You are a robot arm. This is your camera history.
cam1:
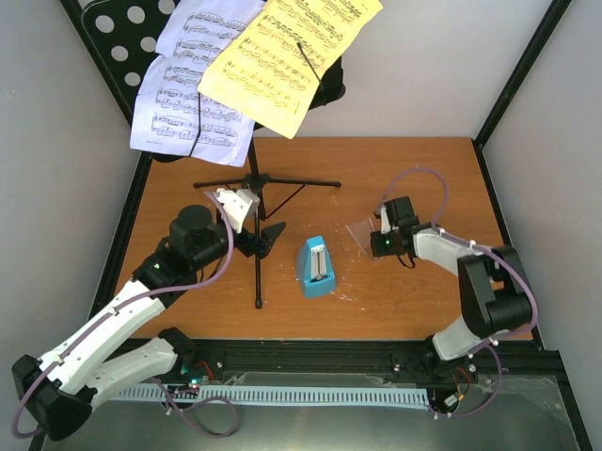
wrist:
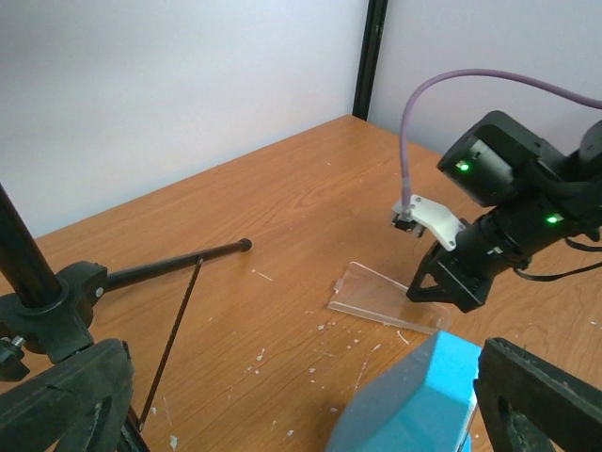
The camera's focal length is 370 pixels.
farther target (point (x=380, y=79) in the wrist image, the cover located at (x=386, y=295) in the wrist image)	Point (x=380, y=79) in the wrist image
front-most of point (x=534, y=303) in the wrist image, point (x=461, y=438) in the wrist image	Point (x=461, y=438) in the wrist image
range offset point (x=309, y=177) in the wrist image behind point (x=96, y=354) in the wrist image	60 cm
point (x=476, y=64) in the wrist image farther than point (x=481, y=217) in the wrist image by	32 cm
